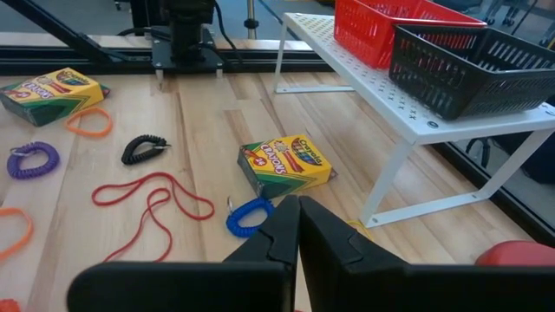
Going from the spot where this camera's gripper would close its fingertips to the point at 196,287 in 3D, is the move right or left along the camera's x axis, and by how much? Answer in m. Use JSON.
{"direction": "left", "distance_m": 0.020}

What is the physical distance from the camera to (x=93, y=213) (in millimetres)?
283

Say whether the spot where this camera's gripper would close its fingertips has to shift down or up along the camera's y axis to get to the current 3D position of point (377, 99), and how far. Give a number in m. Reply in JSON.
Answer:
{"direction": "up", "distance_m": 0.076}

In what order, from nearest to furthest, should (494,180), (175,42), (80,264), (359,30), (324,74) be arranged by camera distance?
(80,264) < (359,30) < (494,180) < (175,42) < (324,74)

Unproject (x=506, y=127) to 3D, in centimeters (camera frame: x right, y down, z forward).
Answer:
(22.0, -3.0, 26.5)

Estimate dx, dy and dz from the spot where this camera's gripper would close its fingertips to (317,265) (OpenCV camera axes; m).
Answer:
(0.001, 0.010, -0.034)

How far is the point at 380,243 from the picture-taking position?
0.309 m

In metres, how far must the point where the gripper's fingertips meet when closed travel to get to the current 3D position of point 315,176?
0.236

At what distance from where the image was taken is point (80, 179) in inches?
12.27

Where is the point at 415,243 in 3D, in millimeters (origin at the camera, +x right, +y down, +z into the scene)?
(157, 94, 315)

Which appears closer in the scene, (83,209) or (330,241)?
(330,241)

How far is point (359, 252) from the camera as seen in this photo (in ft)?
0.207

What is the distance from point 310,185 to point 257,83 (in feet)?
0.896

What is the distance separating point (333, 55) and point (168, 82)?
0.306 m

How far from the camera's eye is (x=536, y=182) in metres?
1.881

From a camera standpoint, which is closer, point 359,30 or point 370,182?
point 359,30

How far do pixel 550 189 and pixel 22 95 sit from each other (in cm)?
262.4

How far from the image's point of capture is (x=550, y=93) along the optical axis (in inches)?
10.21

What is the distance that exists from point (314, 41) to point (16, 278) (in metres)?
0.387

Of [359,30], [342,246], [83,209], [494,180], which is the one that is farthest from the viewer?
[494,180]

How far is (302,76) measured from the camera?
0.591m

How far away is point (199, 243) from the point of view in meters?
0.277

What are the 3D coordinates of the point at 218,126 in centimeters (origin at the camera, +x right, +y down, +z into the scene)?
(-8.6, -5.0, 42.4)

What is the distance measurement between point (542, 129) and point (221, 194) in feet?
1.140

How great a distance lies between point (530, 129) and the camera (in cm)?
27.9

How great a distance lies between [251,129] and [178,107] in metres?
0.124

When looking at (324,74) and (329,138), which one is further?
(324,74)
